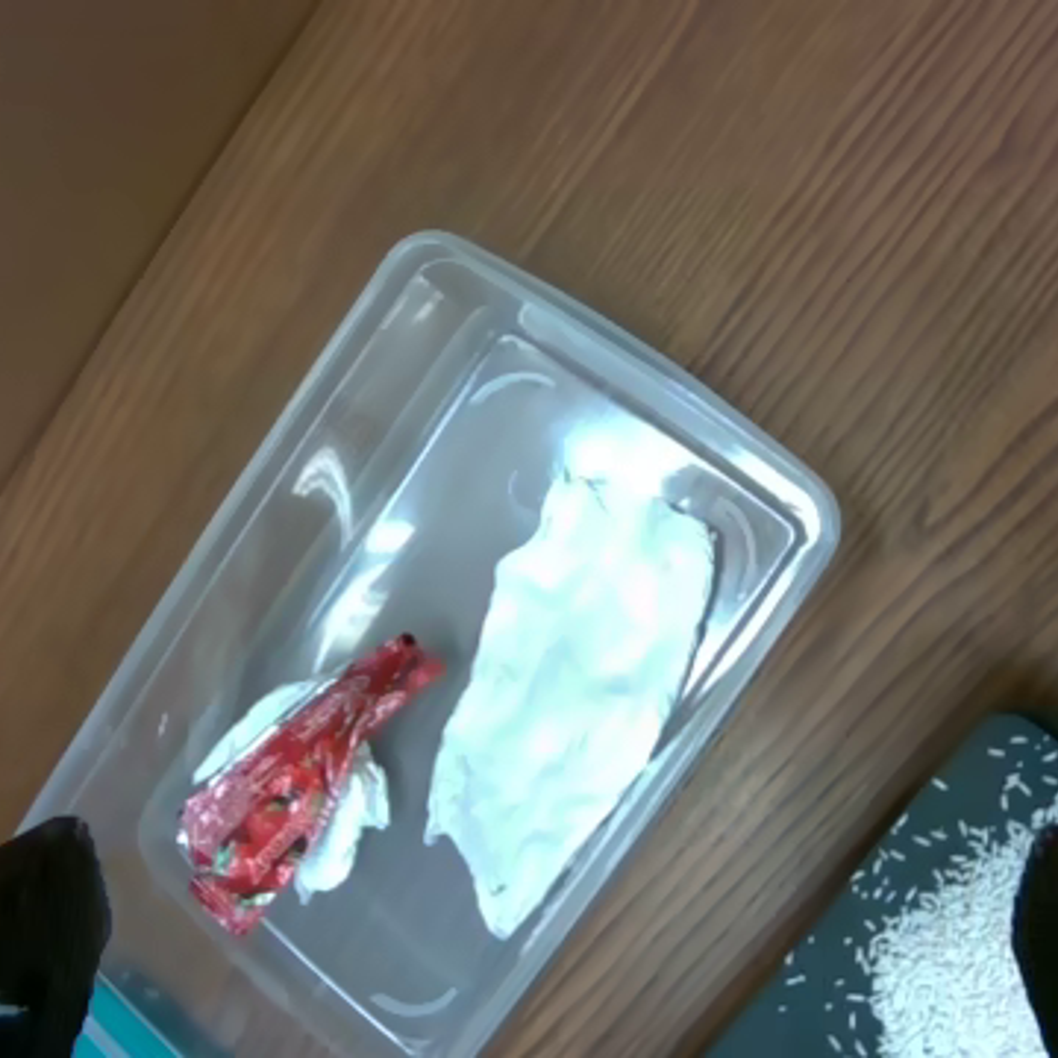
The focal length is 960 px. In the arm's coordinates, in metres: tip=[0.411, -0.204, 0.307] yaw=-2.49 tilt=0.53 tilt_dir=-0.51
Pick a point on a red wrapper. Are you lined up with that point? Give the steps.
Red wrapper: pixel (254, 818)
Spot straight below the gripper: (729, 647)
Gap right in the picture ≈ -0.196 m
Gap up in the picture ≈ -0.073 m
Picture right, in the arm's axes = (cos(yaw), sin(yaw)) = (cos(-2.49), sin(-2.49)) = (-0.795, -0.606)
Picture up, in the arm's axes = (-sin(yaw), cos(yaw)) = (0.606, -0.795)
Move = gap right * picture right + gap up * picture up = -0.196 * (-0.795, -0.606) + (-0.073) * (0.606, -0.795) = (0.112, 0.177) m
Target = tip + move = (0.411, -0.204) + (0.112, 0.177) = (0.523, -0.027) m
Length of the move = sqrt(0.112^2 + 0.177^2) = 0.209 m
Lined up (within 0.02 m)? 0.209 >= 0.02, so no
